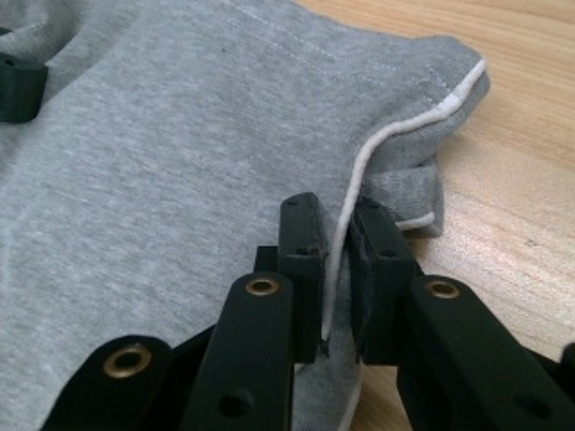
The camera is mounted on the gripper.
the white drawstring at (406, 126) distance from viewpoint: 92 mm.
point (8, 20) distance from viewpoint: 156 mm.
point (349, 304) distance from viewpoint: 88 mm.
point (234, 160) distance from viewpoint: 107 mm.
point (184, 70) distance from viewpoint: 128 mm.
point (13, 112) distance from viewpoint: 130 mm.
